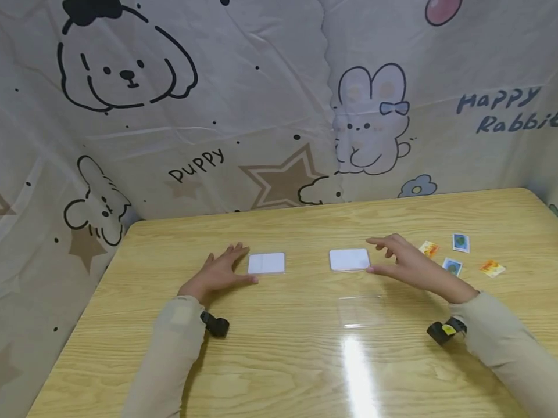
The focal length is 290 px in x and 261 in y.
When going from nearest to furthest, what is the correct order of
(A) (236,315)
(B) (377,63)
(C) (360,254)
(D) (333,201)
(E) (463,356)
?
(E) (463,356) → (B) (377,63) → (A) (236,315) → (C) (360,254) → (D) (333,201)

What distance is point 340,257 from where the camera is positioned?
587 millimetres

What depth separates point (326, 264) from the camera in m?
0.59

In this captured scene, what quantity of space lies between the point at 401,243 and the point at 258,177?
34.4 cm

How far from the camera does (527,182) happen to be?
2.126 ft

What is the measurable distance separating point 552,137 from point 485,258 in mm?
311

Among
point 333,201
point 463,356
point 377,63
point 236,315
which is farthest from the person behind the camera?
point 333,201

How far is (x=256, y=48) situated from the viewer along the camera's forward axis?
0.46 m

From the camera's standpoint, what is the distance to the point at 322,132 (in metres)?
0.57

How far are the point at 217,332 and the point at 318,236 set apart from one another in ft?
0.97

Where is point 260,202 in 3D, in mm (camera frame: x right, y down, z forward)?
(-45, -19, 720)

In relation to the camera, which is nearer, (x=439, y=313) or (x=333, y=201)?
(x=439, y=313)

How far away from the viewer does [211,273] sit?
54.1 centimetres

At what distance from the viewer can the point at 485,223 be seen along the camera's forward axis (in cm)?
60.7

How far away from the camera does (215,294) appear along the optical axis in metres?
0.57

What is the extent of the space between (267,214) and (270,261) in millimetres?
159

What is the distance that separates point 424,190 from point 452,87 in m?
0.26

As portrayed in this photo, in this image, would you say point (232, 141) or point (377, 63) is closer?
point (377, 63)

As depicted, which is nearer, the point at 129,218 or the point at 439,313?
the point at 439,313

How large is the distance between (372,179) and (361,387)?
453mm

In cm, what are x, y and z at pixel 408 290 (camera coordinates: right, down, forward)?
(24.0, 16.7, 52.2)

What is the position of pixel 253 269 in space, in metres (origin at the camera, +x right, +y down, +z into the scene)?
(-0.054, 0.141, 0.600)

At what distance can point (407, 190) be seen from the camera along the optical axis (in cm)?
68.4
